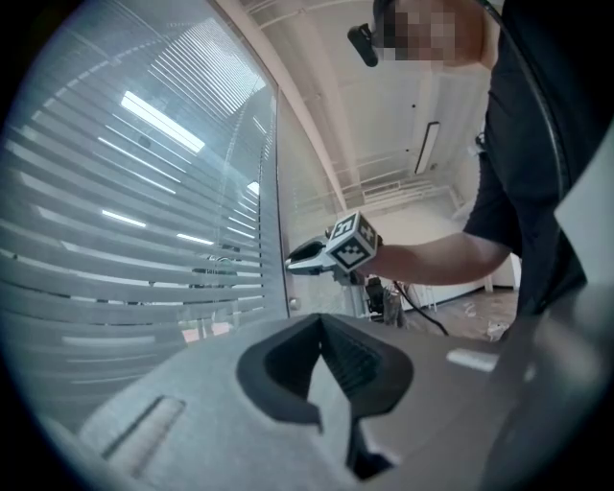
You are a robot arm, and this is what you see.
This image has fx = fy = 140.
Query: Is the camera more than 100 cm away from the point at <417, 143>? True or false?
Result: True
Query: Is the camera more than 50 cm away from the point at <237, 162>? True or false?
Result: False
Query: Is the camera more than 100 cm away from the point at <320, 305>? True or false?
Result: False
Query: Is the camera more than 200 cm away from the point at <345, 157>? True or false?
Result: True
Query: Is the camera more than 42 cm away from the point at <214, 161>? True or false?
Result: False
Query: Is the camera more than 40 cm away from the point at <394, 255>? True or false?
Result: False
